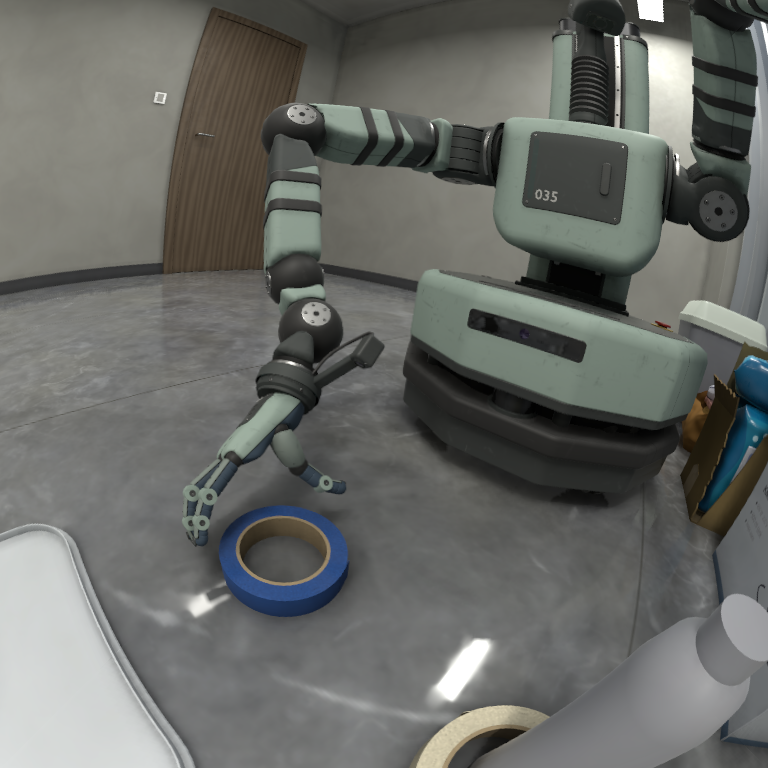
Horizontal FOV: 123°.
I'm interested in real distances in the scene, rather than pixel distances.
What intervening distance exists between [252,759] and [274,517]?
21.7 centimetres

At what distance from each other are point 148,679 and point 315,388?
0.288m

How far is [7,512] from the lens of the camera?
0.217 meters

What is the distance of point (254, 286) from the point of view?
70.94 inches

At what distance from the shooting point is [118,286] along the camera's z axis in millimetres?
1514

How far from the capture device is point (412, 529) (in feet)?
1.171

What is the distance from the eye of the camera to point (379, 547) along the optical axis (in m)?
0.327

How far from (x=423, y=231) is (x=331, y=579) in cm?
244.4

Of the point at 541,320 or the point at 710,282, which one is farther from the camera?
the point at 710,282

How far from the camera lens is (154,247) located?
6.401 feet

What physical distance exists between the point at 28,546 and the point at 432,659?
38.2cm

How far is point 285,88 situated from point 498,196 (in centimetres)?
283.1

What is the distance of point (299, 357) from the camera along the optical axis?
1.079 ft

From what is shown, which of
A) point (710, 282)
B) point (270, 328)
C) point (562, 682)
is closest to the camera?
point (562, 682)

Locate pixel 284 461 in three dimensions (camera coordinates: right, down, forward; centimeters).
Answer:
(-8.6, 6.7, 29.9)

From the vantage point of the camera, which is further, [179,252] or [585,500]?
[179,252]

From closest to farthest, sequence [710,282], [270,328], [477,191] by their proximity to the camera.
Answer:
[270,328] < [710,282] < [477,191]

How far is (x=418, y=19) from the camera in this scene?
1826 millimetres

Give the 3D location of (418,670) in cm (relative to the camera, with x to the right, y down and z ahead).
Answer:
(2.6, 21.3, 20.6)

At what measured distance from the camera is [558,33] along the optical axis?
0.425 metres

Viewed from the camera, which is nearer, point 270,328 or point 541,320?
point 541,320

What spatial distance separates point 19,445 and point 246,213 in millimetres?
2563

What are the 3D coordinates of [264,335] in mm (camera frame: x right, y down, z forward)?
(-330, -134, 948)
